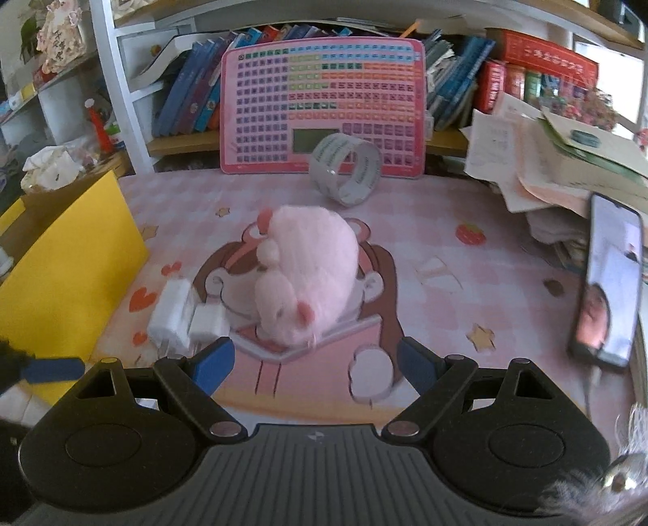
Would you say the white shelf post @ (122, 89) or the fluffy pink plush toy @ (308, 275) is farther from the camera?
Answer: the white shelf post
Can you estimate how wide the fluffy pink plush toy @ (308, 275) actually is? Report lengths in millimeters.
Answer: 67 mm
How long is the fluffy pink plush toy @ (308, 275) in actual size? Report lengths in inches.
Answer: 3.9 in
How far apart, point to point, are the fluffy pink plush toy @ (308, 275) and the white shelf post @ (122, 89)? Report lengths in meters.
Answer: 0.527 m
